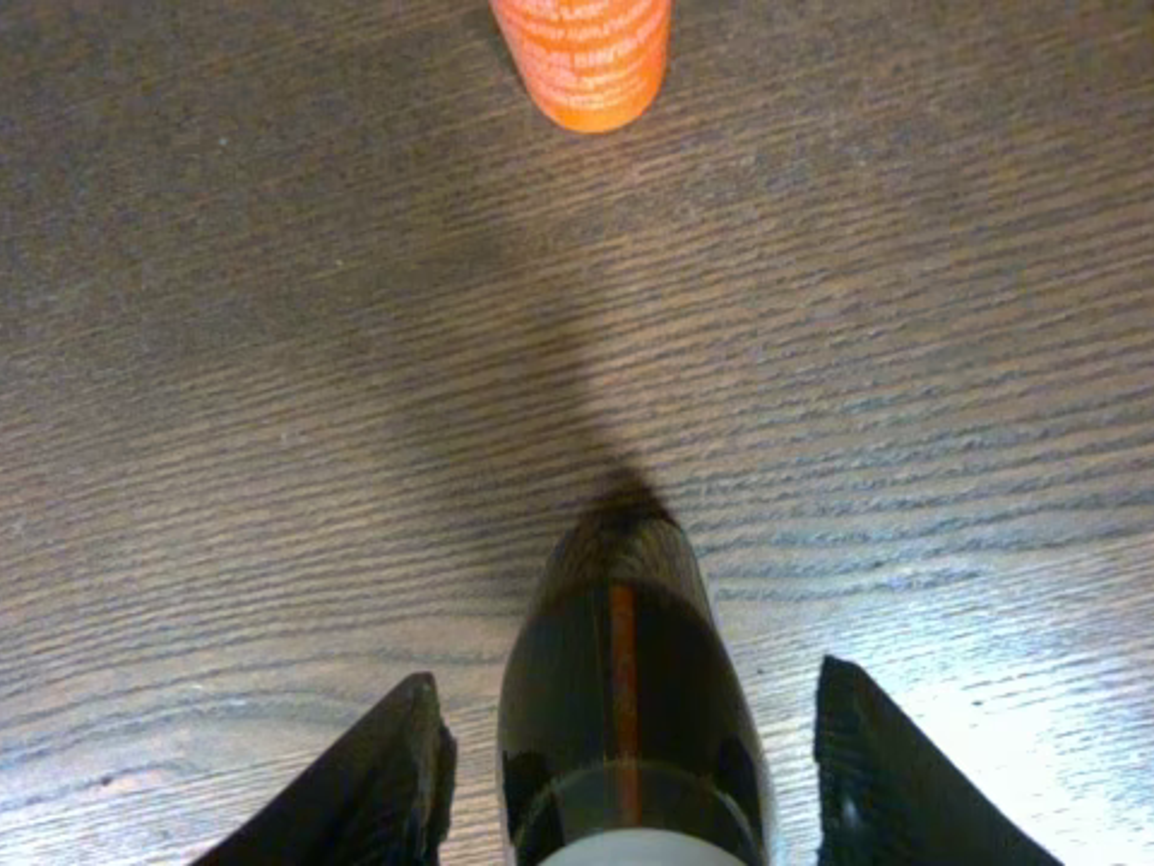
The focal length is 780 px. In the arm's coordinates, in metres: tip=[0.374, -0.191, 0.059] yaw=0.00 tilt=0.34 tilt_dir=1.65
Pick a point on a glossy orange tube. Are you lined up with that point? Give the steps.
Glossy orange tube: pixel (585, 44)
Going straight down, the gripper lands at: (594, 717)
Error right in the image ≈ -0.002 m
Error up in the image ≈ 0.088 m
Image right, in the arm's axes = (cos(yaw), sin(yaw)) = (cos(0.00), sin(0.00)) = (1.000, 0.000)
Image up, in the arm's axes = (-sin(yaw), cos(yaw)) = (0.000, 1.000)
Move = error right × image right + error up × image up = -0.002 × (1.000, 0.000) + 0.088 × (0.000, 1.000) = (-0.002, 0.088) m
Goal = tip + move = (0.374, -0.191) + (-0.002, 0.088) = (0.372, -0.103) m
Length of the move = √((-0.002)² + 0.088²) = 0.088 m
Lined up (within 0.02 m)? 0.088 ≥ 0.02, so no
